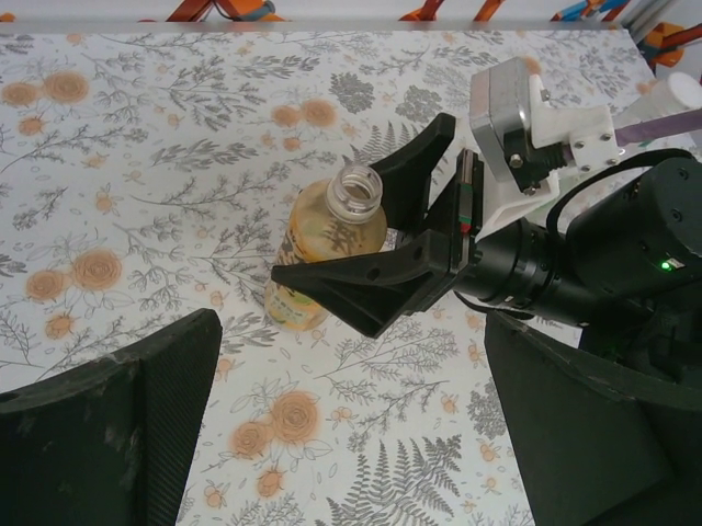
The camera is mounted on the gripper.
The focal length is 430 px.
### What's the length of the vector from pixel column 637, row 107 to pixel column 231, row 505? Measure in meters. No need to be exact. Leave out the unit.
0.50

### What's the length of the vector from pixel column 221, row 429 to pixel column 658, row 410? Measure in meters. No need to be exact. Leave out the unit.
0.36

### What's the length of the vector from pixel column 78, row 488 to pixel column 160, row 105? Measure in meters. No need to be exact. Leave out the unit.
0.46

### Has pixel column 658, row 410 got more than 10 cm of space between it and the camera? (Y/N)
N.

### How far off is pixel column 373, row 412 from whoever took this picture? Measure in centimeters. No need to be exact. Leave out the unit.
40

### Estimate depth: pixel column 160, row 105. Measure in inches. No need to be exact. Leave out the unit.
18

